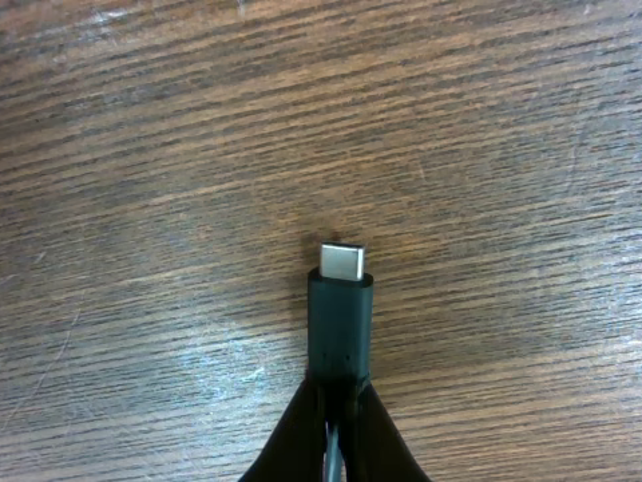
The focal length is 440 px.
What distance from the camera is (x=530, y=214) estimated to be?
0.263 feet

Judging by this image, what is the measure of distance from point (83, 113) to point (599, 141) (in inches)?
3.62

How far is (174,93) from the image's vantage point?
3.01 inches

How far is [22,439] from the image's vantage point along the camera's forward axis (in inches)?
4.23

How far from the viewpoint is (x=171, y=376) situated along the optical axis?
9.8 centimetres

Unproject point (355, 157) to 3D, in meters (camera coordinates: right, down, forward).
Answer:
(0.006, -0.015, 0.078)

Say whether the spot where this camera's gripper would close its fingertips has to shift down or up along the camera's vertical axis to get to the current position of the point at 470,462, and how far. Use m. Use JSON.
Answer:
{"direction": "down", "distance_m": 0.019}

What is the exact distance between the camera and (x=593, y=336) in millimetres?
88

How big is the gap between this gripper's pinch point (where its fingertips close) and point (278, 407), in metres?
0.014

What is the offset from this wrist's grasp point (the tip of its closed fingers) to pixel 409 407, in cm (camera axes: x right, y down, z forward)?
(1.7, 0.3, 0.3)

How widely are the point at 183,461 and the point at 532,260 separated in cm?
9.3

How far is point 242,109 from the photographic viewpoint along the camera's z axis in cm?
7.6

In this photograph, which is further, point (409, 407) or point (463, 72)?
point (409, 407)

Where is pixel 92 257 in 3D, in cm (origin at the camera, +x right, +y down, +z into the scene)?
(-4.6, 0.3, 8.8)

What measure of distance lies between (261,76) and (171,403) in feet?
0.244

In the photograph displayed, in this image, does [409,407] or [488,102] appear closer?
[488,102]

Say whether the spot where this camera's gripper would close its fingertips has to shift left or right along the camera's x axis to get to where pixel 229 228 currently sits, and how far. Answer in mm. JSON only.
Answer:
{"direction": "left", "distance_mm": 21}

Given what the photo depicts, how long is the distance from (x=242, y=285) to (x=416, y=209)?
0.038 metres

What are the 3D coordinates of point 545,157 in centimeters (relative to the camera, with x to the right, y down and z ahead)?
(4.0, -1.5, 7.6)

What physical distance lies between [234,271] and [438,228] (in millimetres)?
41

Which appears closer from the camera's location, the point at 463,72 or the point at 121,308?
the point at 463,72

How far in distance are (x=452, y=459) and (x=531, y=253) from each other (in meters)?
0.054

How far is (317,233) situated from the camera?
0.084 meters

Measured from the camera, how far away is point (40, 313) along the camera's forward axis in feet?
0.308

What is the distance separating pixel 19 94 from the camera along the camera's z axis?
0.255 feet
